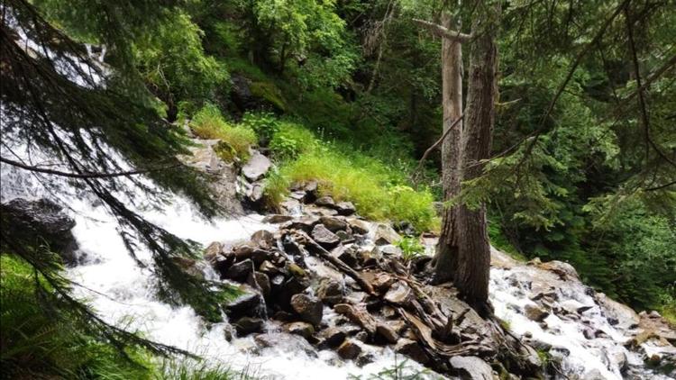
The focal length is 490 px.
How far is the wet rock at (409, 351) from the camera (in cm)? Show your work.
Endpoints: (394, 345), (429, 361)
Physical size: about 41.9 cm
Size in pixels = sqrt((429 - 394)^2 + (361 - 345)^2) = 38 px
Depth = focal length * physical size / size in pixels = 490 * 41.9 / 38 = 540.3 cm
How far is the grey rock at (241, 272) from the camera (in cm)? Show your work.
Endpoints: (227, 269), (253, 269)
Physical size: about 30.1 cm
Size in pixels = 253 - 227 = 26 px
Depth = focal length * physical size / size in pixels = 490 * 30.1 / 26 = 567.3 cm
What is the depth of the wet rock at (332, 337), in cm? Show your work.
Endpoints: (319, 336), (347, 336)
Physical size: about 29.0 cm
Size in pixels = 347 - 319 = 28 px
Depth = focal length * physical size / size in pixels = 490 * 29.0 / 28 = 507.5 cm
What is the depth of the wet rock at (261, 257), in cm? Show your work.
Endpoints: (251, 257), (273, 256)
Physical size: about 26.3 cm
Size in pixels = sqrt((273 - 251)^2 + (257 - 256)^2) = 22 px
Depth = focal length * physical size / size in pixels = 490 * 26.3 / 22 = 585.8 cm
